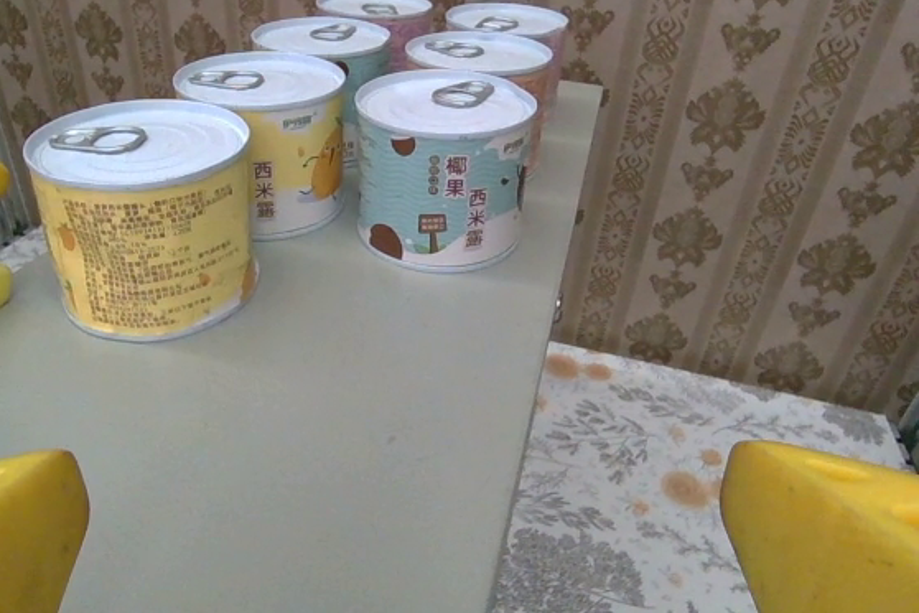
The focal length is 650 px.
grip width for the teal can at (445, 134) ... 6.7 cm
object width the yellow can at (140, 185) ... 6.9 cm
camera range to the teal can at (445, 134) ... 23.6 cm
dist the yellow can at (140, 185) to the silvery pull-tab lid at (79, 139) ... 5.0 cm
